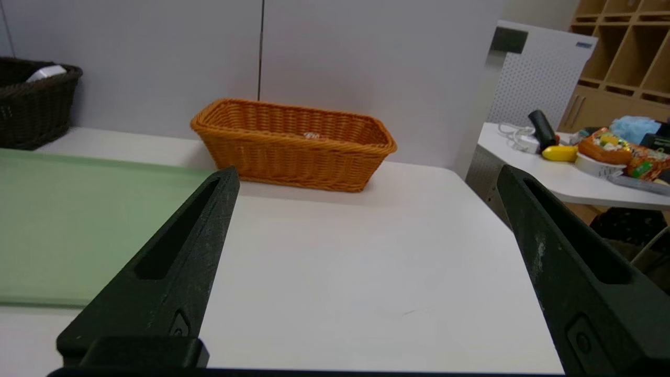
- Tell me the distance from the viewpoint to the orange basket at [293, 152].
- It's 467 millimetres away.
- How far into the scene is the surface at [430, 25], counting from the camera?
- I'd say 573 millimetres.
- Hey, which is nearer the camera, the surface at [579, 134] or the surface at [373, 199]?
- Closer: the surface at [373, 199]
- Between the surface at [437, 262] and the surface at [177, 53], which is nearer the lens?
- That would be the surface at [437, 262].
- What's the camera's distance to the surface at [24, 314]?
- 250 millimetres, roughly.
